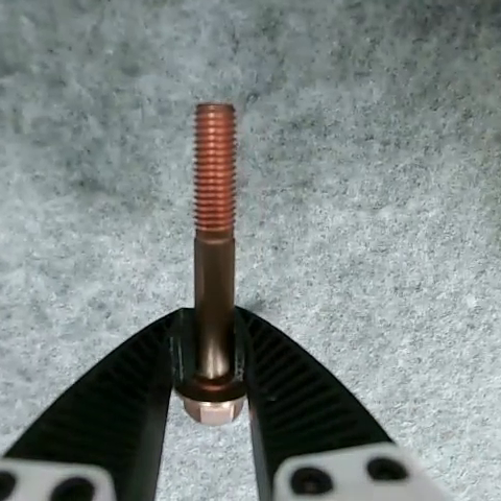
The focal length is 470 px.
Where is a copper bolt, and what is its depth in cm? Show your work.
Location: (215, 119)
Edge pixels: (213, 379), (215, 103)
Size in pixels = sqrt((215 - 213)**2 + (379 - 103)**2) = 276 px
True size ~ 6.6 cm
Distance = focal length * true size / size in pixels = 470 * 6.6 / 276 = 11.2 cm
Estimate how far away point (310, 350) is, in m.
0.196
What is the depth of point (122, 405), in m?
0.093
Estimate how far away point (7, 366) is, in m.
0.173
